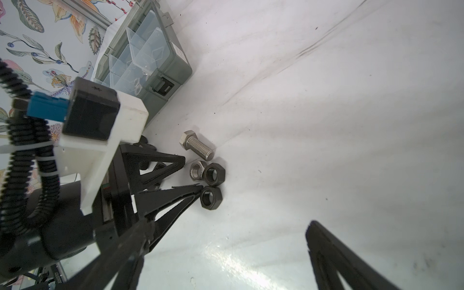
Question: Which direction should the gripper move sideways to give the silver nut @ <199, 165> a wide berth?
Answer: right

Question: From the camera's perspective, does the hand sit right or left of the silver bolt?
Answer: right

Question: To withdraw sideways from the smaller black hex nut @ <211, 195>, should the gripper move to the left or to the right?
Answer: right

